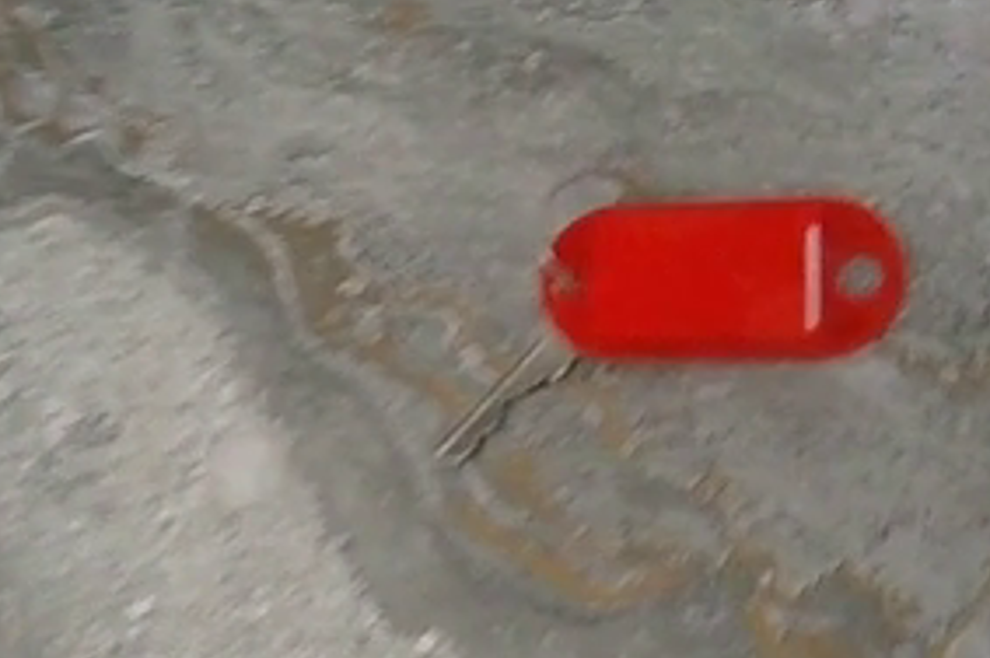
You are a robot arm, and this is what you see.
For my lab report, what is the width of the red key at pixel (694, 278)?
About 2.2 cm.
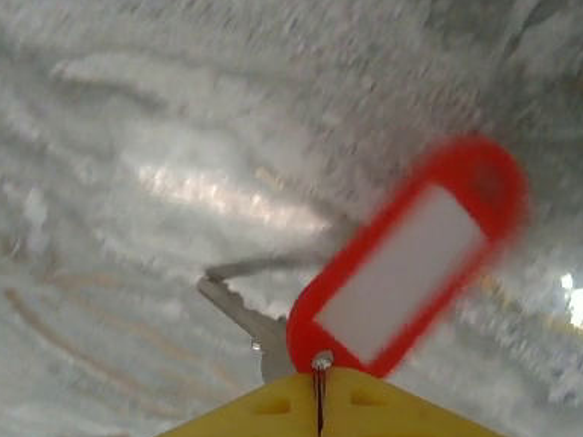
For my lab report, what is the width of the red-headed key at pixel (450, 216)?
About 2.0 cm.
